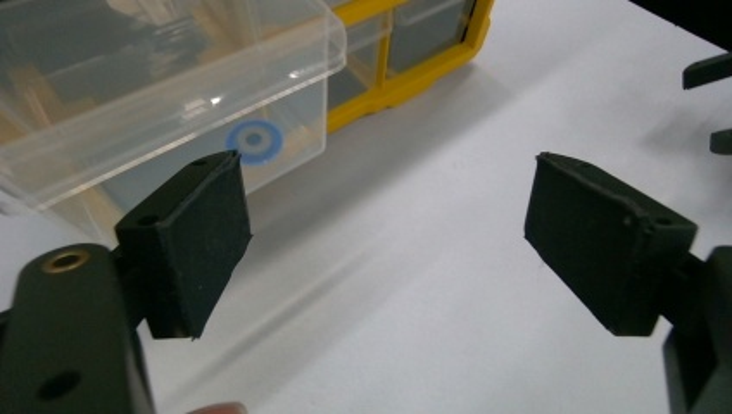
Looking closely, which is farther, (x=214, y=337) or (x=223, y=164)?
(x=214, y=337)

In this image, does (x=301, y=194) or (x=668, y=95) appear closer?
(x=301, y=194)

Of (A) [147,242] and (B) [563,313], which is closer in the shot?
(A) [147,242]

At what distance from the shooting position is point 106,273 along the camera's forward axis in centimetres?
6.4

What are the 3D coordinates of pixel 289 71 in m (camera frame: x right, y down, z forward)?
(-0.028, -0.050, 0.139)

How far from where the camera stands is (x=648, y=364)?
0.265 m

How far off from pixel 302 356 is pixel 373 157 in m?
0.181

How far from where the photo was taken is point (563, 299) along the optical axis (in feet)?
0.939

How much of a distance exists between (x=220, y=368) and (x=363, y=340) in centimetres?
9.7

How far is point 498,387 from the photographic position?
0.251 m

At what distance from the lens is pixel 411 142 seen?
1.178ft

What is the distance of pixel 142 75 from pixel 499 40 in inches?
15.62

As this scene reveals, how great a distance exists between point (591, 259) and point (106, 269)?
0.098 m

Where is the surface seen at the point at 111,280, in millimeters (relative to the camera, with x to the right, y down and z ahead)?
(-43, 12, 62)

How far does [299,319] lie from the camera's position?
0.268 m

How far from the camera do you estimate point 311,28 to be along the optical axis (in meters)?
0.132

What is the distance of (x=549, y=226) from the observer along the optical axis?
0.097 m

